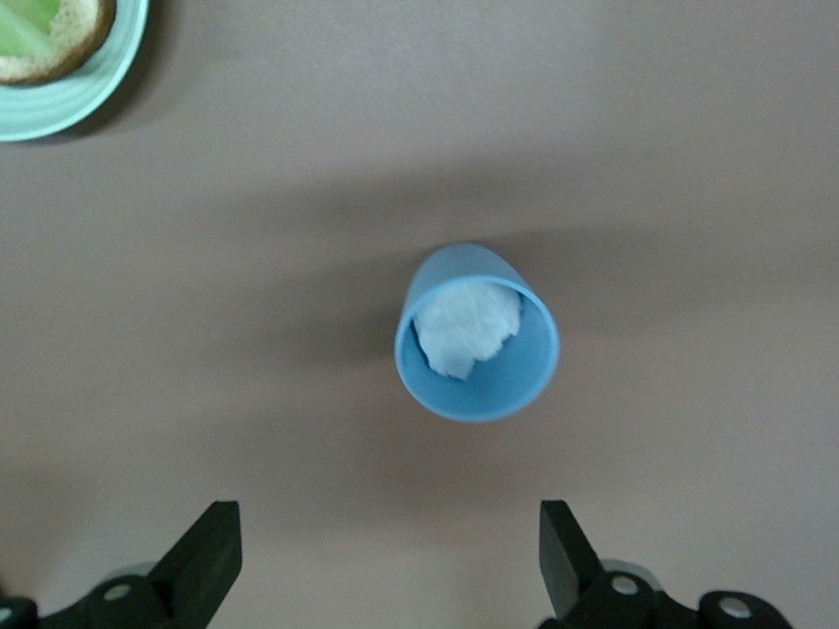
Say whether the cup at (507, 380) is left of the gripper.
no
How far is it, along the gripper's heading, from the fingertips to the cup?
about 12.2 cm
